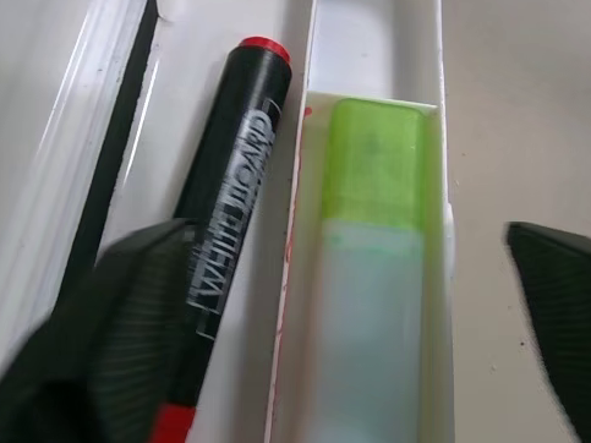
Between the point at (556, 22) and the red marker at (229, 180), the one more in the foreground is the red marker at (229, 180).
